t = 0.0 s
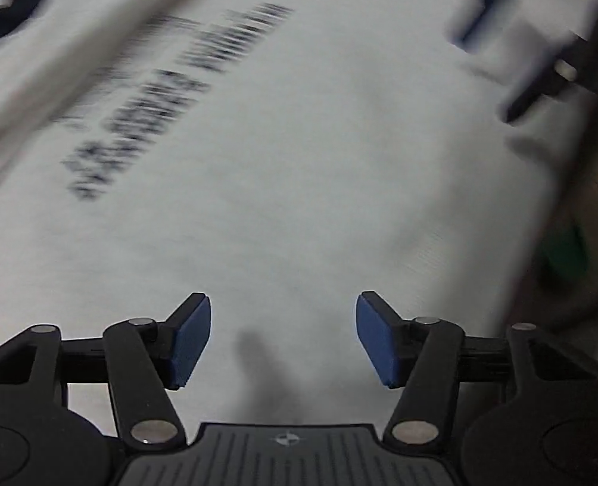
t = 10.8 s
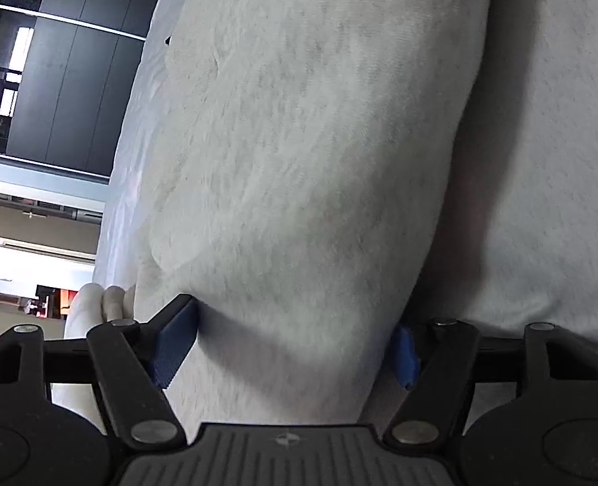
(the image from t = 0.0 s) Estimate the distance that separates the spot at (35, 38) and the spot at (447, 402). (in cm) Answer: about 44.3 cm
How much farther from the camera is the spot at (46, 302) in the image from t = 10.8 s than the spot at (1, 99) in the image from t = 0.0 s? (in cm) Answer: 371.4 cm
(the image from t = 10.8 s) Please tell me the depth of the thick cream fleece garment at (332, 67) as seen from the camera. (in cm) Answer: about 12.2 cm
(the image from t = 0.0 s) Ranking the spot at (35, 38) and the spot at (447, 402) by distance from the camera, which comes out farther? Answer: the spot at (35, 38)
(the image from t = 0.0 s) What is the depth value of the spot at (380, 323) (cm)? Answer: about 11.9 cm
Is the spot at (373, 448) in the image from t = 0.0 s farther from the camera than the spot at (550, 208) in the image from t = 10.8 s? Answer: nope
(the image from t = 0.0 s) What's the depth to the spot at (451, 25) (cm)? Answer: about 28.5 cm
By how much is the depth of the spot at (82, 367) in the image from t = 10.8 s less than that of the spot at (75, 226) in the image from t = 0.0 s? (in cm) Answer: 16.9 cm
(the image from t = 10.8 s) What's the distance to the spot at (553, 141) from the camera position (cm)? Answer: about 9.4 cm
